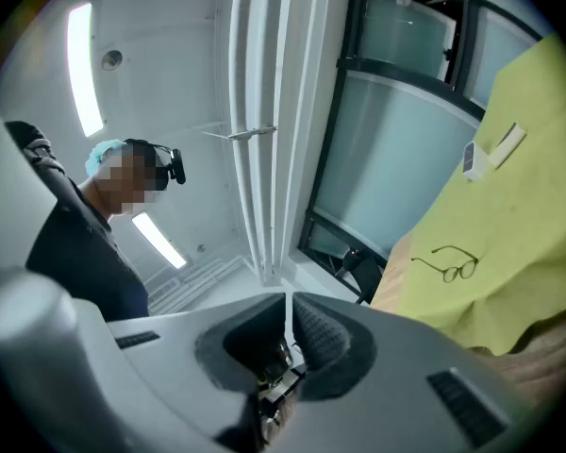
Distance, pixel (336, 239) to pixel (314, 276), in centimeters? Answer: The distance is about 72 cm.
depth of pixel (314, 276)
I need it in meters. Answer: Pixel (314, 276) sits about 2.23 m away.
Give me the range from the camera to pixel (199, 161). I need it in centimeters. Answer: Somewhere near 176 cm.
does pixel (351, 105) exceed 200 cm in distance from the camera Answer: No
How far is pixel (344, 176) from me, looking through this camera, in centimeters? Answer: The depth is 132 cm.
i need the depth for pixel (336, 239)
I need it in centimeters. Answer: I'd estimate 199 cm.
